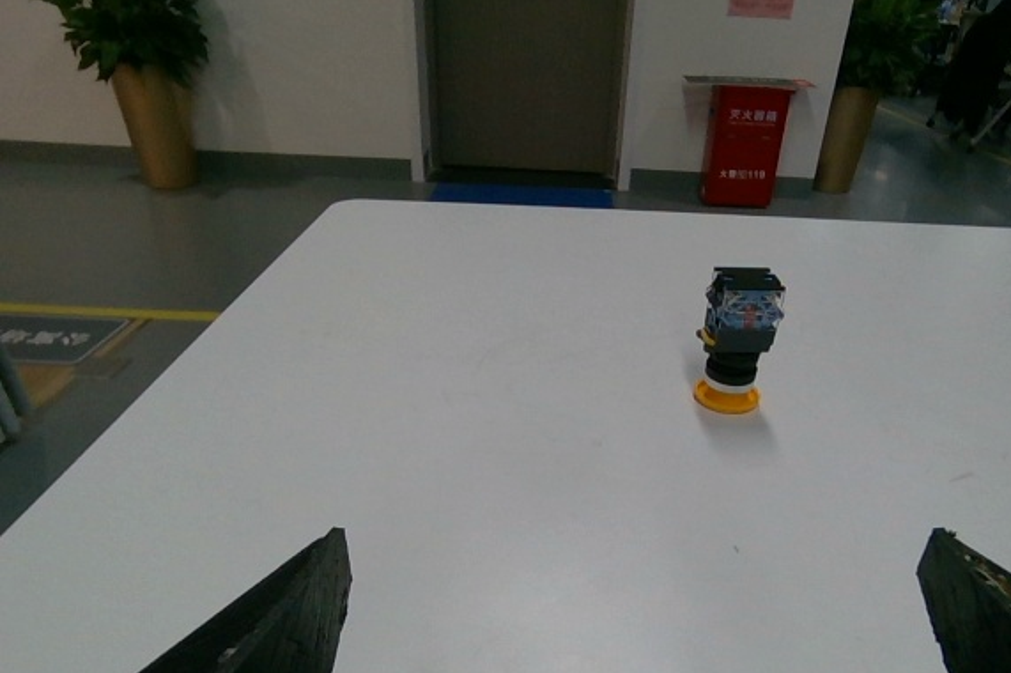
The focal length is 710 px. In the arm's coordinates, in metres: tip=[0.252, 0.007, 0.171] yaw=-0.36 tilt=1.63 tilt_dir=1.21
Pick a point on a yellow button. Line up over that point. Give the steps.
Yellow button: at (739, 342)
Spot straight below the gripper: below the picture
Error right in the picture ≈ 0.090 m
Error up in the picture ≈ 0.284 m
Picture right, in the arm's axes = (cos(yaw), sin(yaw)) = (cos(-0.36), sin(-0.36)) = (0.936, -0.352)
Picture up, in the arm's axes = (-sin(yaw), cos(yaw)) = (0.352, 0.936)
Move = error right × picture right + error up × picture up = 0.090 × (0.936, -0.352) + 0.284 × (0.352, 0.936) = (0.184, 0.234) m
Target = tip + move = (0.252, 0.007) + (0.184, 0.234) = (0.436, 0.241) m
Length of the move = √(0.184² + 0.234²) = 0.298 m
Lined up already (within 0.02 m)? 0.298 ≥ 0.02, so no
